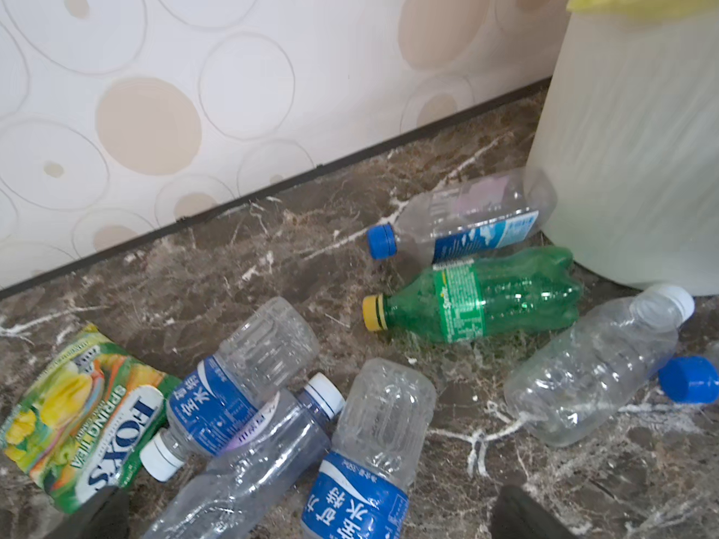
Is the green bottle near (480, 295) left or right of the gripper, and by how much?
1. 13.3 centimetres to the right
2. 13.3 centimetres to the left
1
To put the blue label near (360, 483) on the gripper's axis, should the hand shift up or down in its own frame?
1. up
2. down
2
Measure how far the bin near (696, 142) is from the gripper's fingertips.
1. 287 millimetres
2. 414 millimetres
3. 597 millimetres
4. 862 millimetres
1
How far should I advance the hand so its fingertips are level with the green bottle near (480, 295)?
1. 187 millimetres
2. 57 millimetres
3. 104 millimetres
1
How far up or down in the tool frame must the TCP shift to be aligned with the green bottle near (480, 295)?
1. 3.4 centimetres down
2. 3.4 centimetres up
1
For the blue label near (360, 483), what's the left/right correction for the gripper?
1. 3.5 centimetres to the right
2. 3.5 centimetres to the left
1
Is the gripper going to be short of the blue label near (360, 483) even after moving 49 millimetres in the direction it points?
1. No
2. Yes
2
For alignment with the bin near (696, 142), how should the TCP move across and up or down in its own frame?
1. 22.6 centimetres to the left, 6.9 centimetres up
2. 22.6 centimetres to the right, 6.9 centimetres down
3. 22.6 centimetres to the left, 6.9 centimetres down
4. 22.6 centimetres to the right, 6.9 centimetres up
4
